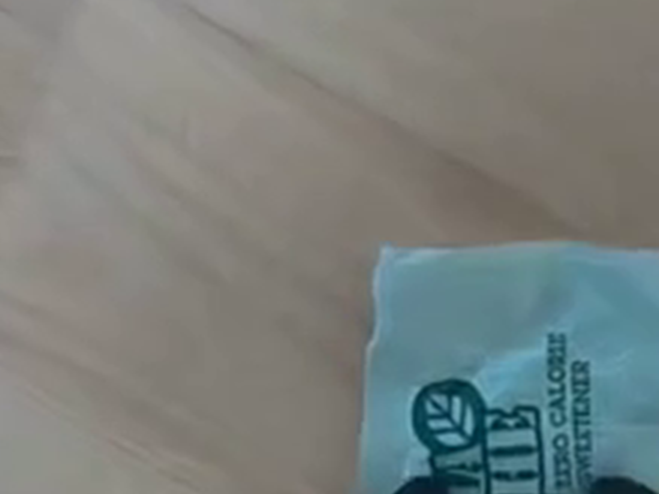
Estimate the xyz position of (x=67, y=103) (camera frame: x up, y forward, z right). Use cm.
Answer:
(1.5, 10.7, -2.7)

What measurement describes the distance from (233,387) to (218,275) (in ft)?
0.042

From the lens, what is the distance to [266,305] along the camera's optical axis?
0.107 meters

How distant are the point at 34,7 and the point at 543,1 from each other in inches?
2.04

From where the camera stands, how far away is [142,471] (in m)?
0.114

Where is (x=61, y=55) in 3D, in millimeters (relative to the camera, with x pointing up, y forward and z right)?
(20, 106, -28)

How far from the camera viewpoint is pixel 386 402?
4.09 inches

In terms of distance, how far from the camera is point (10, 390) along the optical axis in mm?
115

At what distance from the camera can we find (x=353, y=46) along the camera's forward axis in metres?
0.100

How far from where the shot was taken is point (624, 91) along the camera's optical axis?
96 millimetres

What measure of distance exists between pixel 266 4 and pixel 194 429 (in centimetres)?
4.7

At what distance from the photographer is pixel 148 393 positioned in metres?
0.112

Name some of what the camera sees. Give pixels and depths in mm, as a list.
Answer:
- pale green Stevia sachet (531, 423): 102 mm

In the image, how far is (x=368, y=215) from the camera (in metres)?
0.103
